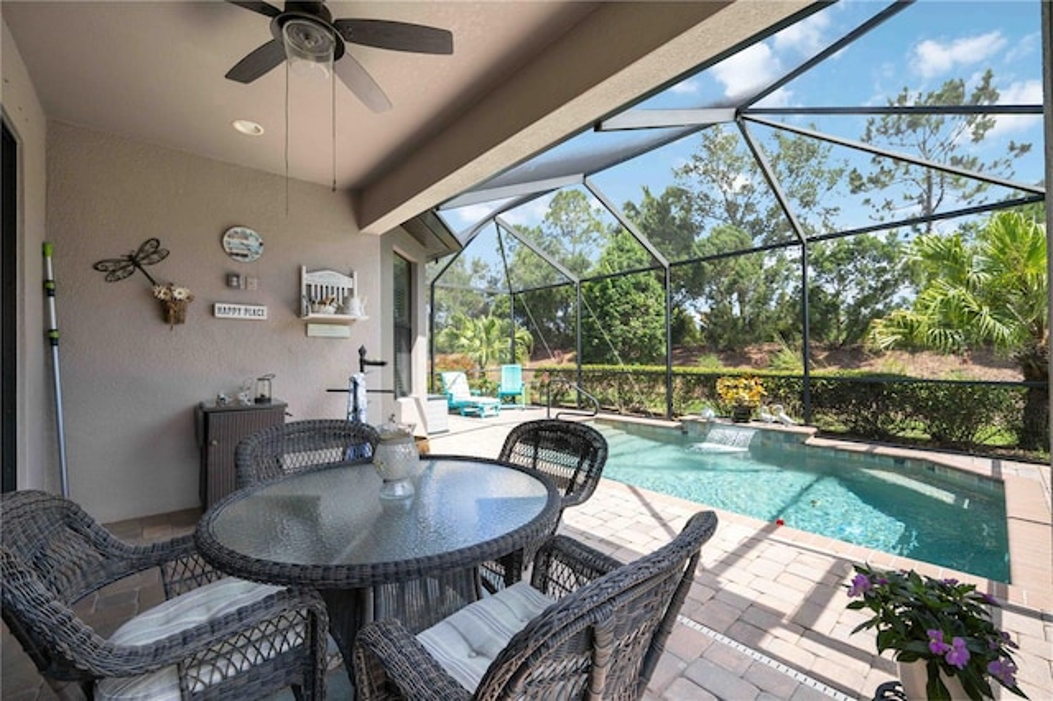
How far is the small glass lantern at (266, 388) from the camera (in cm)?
409.4
